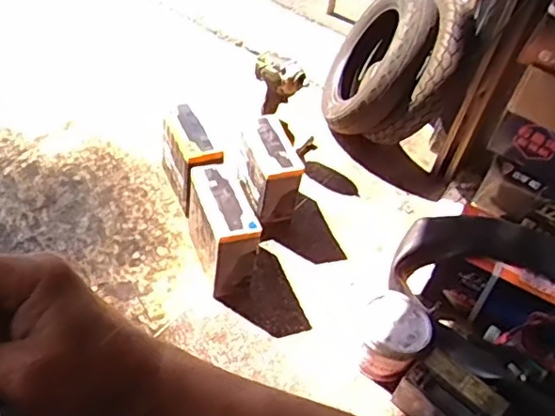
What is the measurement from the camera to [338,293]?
1091 millimetres

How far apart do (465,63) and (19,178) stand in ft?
3.182

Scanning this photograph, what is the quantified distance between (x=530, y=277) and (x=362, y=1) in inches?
44.86

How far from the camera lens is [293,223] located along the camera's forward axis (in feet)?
4.005

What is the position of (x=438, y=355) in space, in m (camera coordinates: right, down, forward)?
(0.252, 0.230, 0.943)

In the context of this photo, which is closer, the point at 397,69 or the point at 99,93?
the point at 397,69

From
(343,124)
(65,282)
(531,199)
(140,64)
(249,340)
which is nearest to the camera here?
(65,282)

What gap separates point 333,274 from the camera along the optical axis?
113.9cm

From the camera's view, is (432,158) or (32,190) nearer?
(32,190)

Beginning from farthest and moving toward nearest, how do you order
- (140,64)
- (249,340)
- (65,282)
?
(140,64) > (249,340) > (65,282)

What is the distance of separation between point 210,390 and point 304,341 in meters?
0.744

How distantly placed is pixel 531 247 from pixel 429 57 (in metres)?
0.447

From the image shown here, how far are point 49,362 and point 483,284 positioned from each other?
2.944 feet

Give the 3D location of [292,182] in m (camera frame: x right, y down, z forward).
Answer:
(0.028, -0.051, 1.154)

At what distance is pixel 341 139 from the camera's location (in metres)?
1.399

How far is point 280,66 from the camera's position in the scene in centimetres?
121.2

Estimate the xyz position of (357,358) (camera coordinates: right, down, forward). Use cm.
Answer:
(13.3, 25.0, 99.5)

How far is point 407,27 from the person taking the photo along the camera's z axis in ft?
4.055

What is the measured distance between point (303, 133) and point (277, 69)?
25.0cm

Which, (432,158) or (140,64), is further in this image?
(140,64)

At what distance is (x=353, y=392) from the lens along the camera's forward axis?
3.246 ft

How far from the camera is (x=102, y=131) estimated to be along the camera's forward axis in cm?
133.3

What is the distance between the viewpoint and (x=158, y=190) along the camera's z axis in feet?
4.054
